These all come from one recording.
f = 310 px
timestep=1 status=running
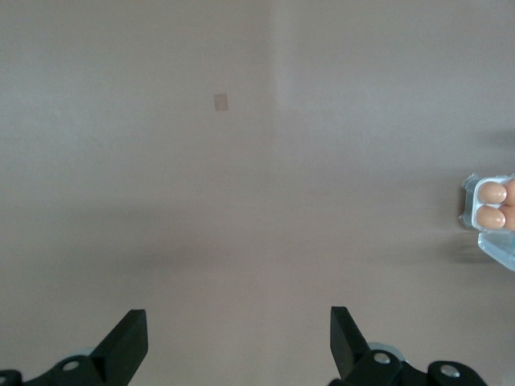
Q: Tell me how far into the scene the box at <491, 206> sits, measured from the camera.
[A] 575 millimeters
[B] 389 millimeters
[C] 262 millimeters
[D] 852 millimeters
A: [A]
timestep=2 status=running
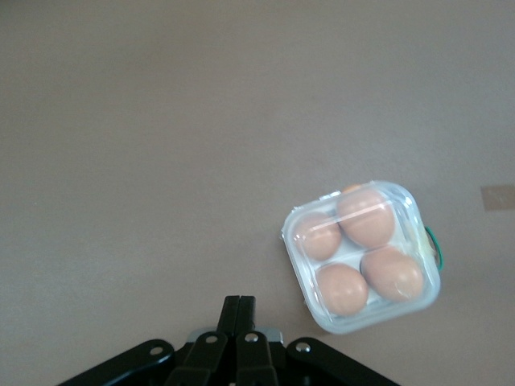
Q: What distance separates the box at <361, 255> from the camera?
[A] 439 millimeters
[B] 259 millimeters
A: [B]
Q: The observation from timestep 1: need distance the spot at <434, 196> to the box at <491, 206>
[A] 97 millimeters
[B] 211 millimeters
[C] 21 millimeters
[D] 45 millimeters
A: [A]
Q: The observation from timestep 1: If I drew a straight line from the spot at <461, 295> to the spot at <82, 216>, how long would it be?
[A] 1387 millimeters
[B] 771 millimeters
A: [B]
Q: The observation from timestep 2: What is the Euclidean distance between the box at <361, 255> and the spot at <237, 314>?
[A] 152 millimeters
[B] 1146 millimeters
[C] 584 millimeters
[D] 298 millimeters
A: [A]
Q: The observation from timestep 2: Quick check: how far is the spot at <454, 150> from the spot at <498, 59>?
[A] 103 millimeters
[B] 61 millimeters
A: [A]
